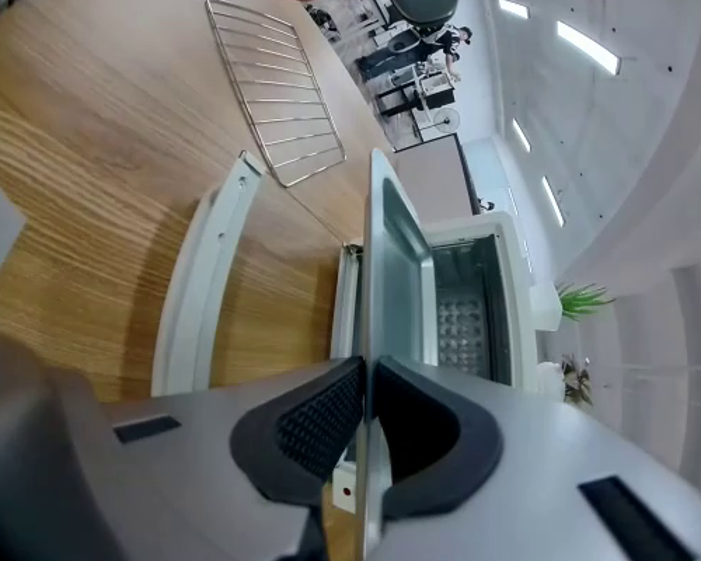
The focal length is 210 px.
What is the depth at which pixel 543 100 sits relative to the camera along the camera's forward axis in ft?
8.02

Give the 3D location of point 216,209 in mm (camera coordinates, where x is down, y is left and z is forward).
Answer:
(-51, 102, 142)

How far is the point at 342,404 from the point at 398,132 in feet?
15.26

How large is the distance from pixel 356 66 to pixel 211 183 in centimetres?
369.8

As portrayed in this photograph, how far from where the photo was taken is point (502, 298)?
0.705 ft

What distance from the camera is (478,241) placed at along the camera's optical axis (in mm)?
247

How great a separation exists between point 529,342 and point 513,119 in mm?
6467

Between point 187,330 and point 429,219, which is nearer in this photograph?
point 187,330

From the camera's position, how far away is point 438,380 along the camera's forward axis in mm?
79

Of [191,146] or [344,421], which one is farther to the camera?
[191,146]

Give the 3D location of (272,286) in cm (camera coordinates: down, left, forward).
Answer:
(0.8, 9.0, 24.2)

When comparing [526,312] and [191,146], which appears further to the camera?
[526,312]

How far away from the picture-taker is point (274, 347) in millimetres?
236

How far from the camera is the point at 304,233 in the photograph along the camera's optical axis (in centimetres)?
29.0

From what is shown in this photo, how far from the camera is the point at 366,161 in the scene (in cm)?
48.0

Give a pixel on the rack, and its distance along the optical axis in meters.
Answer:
(276,87), 0.239 meters

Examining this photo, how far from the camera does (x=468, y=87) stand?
333.1 centimetres

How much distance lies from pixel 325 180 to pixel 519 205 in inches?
207.16
